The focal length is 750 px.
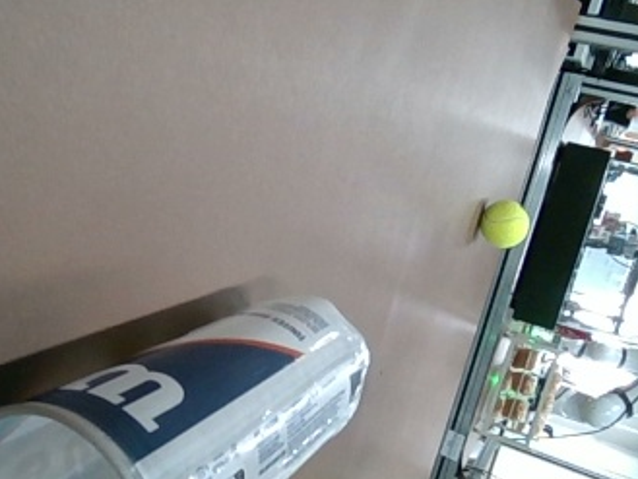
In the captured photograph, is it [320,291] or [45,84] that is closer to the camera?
[45,84]

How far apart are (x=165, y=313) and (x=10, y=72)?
13.8 cm

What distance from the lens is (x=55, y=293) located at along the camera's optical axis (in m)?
0.244

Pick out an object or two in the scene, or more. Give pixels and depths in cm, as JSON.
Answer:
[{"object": "tennis can", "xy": [181, 450], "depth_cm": 21.9}]

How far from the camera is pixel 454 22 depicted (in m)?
0.634

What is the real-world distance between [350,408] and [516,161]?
3.280 feet

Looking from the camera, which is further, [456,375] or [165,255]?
[456,375]

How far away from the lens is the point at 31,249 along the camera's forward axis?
229 millimetres

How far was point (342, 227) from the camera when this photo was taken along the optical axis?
50.8cm

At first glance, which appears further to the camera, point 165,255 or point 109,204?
point 165,255

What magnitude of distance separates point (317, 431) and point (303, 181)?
158 mm

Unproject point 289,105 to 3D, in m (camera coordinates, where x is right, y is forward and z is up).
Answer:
(-0.015, 0.377, 0.065)

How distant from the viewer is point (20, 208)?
0.717 ft

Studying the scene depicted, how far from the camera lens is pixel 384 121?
530 millimetres

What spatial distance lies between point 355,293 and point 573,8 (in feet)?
3.268

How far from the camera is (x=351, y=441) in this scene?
73.4 cm

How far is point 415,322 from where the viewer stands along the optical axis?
862 millimetres

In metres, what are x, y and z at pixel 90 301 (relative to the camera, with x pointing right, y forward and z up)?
(-0.082, 0.265, -0.022)
